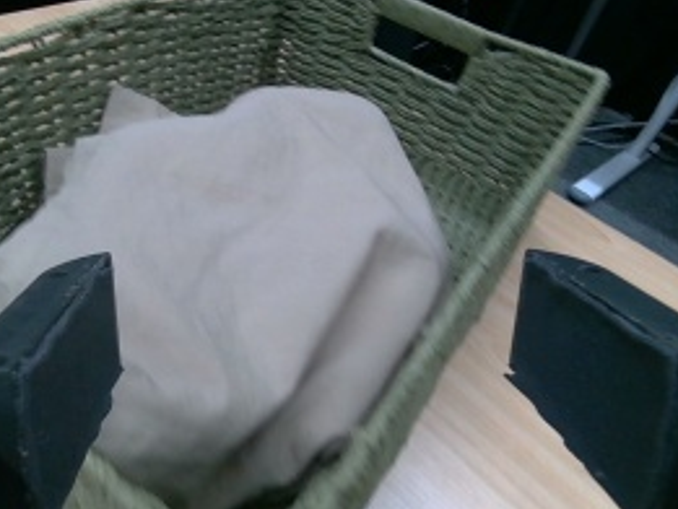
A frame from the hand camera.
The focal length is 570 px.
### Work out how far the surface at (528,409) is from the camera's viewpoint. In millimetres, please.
332

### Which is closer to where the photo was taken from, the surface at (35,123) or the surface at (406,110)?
surface at (35,123)

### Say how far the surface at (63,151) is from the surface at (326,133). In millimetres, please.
158

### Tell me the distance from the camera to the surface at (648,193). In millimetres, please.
1844

